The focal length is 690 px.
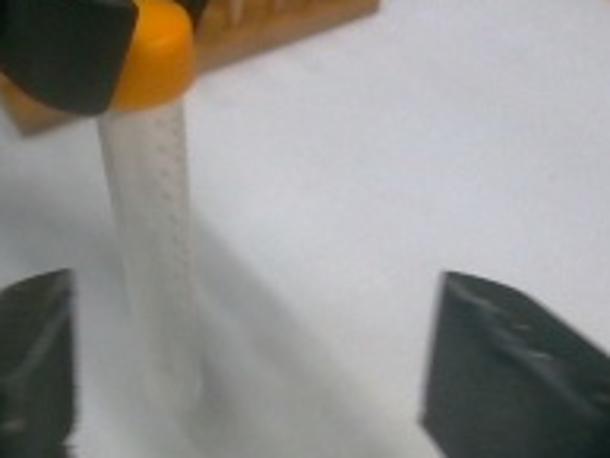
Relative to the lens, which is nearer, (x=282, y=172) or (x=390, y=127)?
(x=282, y=172)

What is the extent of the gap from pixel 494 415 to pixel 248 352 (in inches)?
7.02

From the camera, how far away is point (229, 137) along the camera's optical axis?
13.81 inches

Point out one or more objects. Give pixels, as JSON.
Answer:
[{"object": "clear tube", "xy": [150, 210]}]

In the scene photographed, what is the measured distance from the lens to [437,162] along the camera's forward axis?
1.155 feet

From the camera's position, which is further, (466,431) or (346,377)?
(346,377)

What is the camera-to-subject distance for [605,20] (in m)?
0.469

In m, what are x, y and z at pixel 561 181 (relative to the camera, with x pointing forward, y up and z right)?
(0.350, 0.021, 0.117)

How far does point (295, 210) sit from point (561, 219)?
11.8 cm

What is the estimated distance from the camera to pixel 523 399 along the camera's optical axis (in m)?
0.081

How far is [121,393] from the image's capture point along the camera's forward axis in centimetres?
23.7

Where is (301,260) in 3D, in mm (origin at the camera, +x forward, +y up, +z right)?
(295, -14, -2)

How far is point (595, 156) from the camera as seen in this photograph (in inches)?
14.46

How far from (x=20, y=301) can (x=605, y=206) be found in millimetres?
308

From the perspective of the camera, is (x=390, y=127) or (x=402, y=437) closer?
(x=402, y=437)

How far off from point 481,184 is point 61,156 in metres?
0.202

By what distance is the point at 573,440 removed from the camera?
0.238 ft

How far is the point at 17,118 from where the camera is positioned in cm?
33.2
